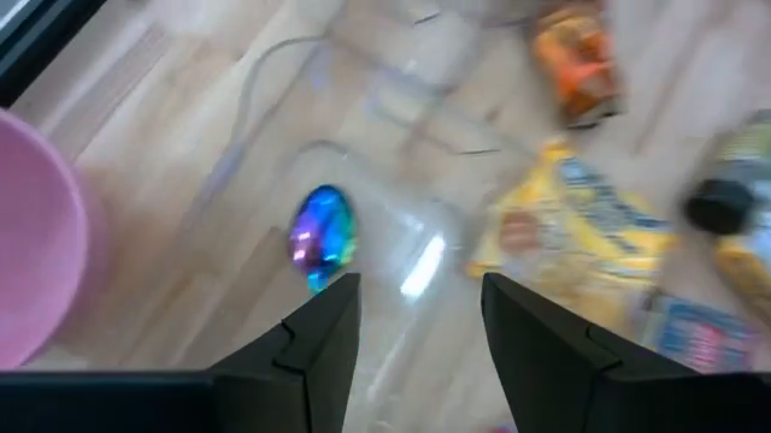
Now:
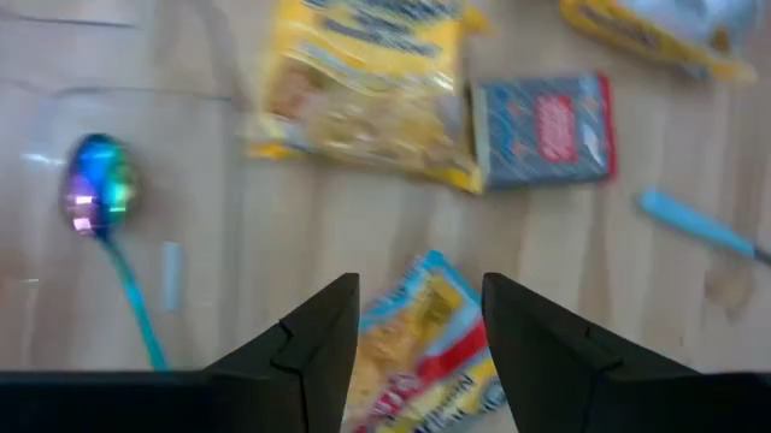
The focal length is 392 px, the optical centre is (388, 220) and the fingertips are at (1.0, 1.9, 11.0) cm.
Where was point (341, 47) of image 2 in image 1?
[572, 222]
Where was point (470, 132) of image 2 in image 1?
[641, 328]
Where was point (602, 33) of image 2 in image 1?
[742, 282]
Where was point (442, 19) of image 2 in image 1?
[649, 231]
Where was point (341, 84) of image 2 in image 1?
[559, 249]
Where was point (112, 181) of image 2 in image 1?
[333, 229]
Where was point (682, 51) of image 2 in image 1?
out of view
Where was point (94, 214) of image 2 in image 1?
[310, 247]
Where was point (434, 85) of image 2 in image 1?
[628, 277]
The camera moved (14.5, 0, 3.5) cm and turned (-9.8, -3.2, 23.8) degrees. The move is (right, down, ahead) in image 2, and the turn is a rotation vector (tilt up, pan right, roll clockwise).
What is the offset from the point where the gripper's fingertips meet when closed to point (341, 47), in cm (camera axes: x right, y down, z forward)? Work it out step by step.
In image 1: (572, 222)
Lens distortion: small
With the camera's turn undone = (572, 222) rotated by (9.8, 3.2, -23.8) degrees = (575, 71)
Shift in x = 575 - 341 = 234 px
Pixels from centre = 575 - 388 = 187 px
Depth = (focal length · move right - pixels from centre · move ahead) / shift = (392 · 14.5 - 187 · 3.5) / 234 = (5684 - 654.5) / 234 = 5029.5 / 234 = 21.5 cm
Right of the camera = (x - centre x) · depth / focal length = (341 - 388) · 21.5 / 392 = -2.6 cm
Down from the camera = (y - centre y) · depth / focal length = (47 - 220) · 21.5 / 392 = -9.5 cm
Offset = (right, down, depth) - fingertips = (-2.6, -9.5, 21.5) - (1.0, 1.9, 11.0) = (-3.6, -11.4, 10.5) cm
Between the fingers? no
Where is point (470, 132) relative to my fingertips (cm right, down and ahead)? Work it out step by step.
In image 1: (641, 328)
Lens distortion: small
With the camera's turn undone = (641, 328) rotated by (9.8, 3.2, -23.8) degrees = (679, 145)
Shift in x = 679 - 470 = 209 px
Pixels from centre = 679 - 388 = 291 px
Depth = (focal length · move right - pixels from centre · move ahead) / shift = (392 · 14.5 - 291 · 3.5) / 209 = (5684 - 1018.5) / 209 = 4665.5 / 209 = 22.3 cm
Right of the camera = (x - centre x) · depth / focal length = (470 - 388) · 22.3 / 392 = 4.7 cm
Down from the camera = (y - centre y) · depth / focal length = (132 - 220) · 22.3 / 392 = -5.0 cm
Offset = (right, down, depth) - fingertips = (4.7, -5.0, 22.3) - (1.0, 1.9, 11.0) = (3.7, -6.9, 11.3) cm
Between the fingers? no
